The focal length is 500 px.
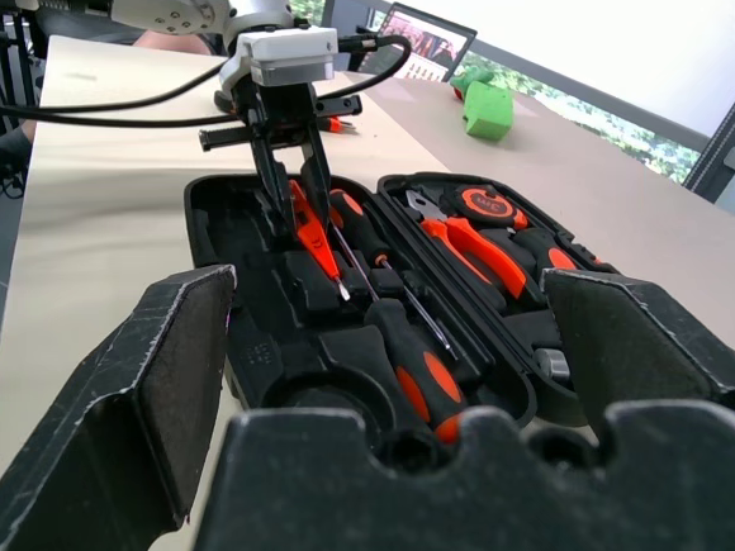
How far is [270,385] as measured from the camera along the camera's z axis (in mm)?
227

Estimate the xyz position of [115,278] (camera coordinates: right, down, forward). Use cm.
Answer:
(-14.5, 0.1, 28.5)

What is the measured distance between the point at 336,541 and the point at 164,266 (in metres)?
0.291

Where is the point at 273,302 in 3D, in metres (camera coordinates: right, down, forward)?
(-0.055, 0.015, 0.293)

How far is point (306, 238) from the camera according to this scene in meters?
0.321

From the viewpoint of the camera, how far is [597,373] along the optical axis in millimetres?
84

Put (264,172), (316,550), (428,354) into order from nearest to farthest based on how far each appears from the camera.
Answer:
(316,550), (428,354), (264,172)

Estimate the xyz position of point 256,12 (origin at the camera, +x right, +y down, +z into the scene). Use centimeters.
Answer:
(-6.9, -16.4, 30.6)

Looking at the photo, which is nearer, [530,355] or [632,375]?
[632,375]

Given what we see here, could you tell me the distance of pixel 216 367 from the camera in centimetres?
8.7

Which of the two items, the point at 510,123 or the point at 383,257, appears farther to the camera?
the point at 510,123

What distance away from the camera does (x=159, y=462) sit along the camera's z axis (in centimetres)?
6.3

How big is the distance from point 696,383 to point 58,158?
0.428 m

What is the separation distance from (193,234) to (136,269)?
4.0 cm

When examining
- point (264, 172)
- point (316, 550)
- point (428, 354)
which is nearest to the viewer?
point (316, 550)

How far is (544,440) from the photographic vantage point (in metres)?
0.050

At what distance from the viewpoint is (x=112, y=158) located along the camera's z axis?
0.391m

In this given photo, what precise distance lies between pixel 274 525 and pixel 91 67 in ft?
2.102

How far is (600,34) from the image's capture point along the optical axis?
925 millimetres

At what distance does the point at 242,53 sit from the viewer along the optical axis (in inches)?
10.72

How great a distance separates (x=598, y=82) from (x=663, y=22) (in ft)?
0.451

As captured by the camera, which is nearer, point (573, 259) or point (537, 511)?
point (537, 511)

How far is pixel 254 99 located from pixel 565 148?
21.33 inches
